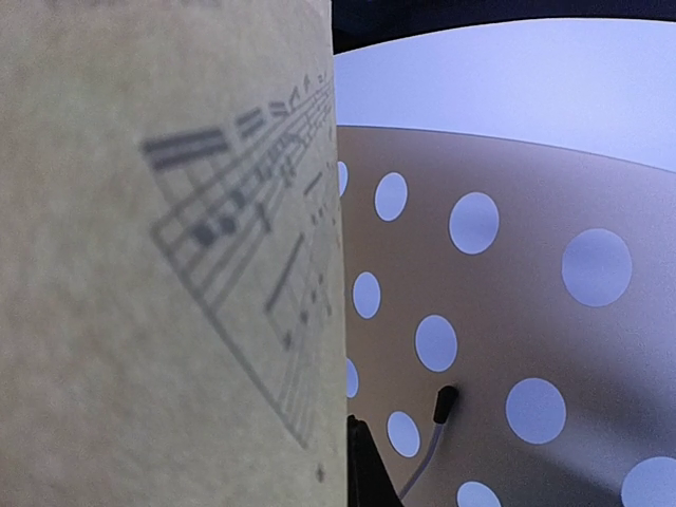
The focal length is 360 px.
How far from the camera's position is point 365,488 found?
0.061 metres

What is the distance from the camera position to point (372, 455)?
73mm
